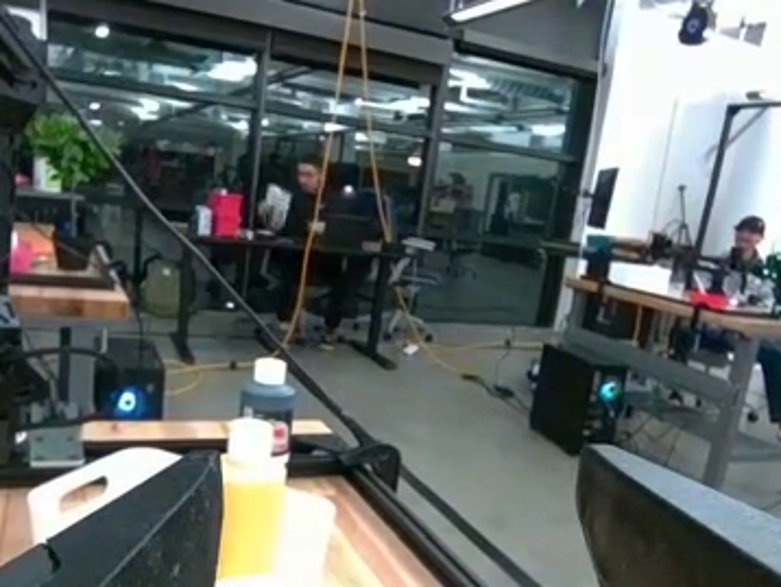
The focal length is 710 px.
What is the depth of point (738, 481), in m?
3.468
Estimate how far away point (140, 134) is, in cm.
476.2
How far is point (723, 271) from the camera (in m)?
3.406
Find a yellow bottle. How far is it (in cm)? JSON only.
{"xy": [254, 472], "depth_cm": 43.6}
